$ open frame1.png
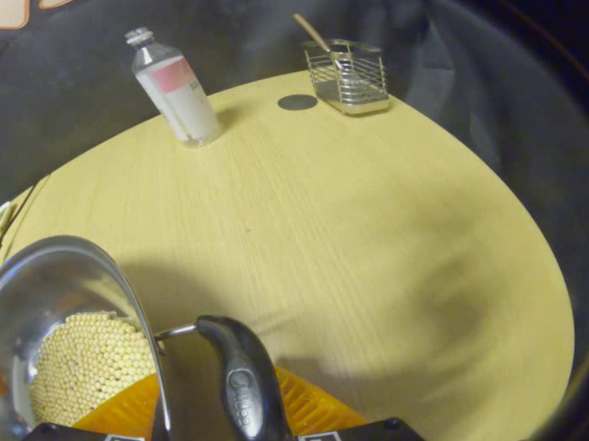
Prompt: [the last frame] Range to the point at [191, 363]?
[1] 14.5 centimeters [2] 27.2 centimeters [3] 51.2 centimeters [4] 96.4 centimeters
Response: 1

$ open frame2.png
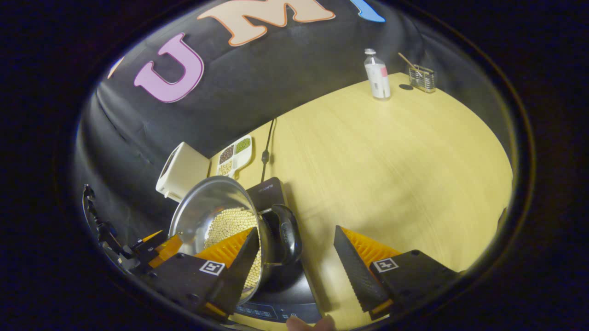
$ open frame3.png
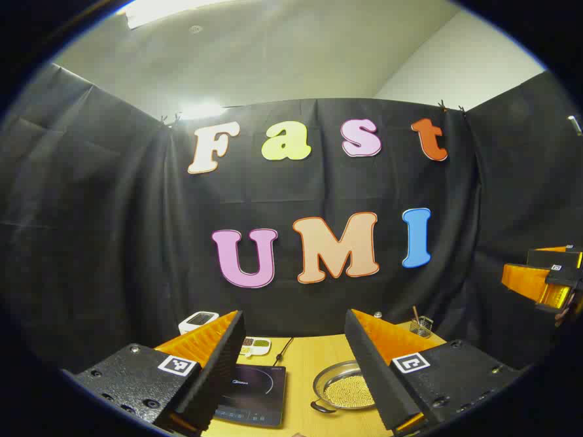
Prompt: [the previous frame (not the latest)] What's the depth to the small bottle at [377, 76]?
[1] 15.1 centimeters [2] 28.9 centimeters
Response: 2

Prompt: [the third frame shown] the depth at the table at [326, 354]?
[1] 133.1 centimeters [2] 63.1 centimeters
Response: 2

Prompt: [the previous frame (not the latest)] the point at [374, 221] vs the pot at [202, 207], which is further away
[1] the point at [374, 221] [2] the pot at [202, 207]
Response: 2

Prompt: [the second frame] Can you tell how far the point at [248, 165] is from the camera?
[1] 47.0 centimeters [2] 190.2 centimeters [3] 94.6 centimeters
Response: 1

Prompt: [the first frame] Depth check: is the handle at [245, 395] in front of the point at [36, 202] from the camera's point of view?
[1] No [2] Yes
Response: 2

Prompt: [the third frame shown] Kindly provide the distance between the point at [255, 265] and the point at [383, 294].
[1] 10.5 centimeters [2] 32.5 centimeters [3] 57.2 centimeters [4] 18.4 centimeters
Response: 3

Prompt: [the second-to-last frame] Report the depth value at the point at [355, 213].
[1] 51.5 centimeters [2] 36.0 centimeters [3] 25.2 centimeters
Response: 3

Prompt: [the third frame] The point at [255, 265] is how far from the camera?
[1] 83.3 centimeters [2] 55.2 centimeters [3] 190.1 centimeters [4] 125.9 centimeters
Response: 1

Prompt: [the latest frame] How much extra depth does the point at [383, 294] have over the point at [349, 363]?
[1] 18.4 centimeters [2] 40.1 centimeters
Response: 2

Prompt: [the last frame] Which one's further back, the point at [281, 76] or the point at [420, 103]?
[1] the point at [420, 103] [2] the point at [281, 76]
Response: 2

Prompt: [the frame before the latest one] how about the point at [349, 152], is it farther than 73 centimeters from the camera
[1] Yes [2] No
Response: 2

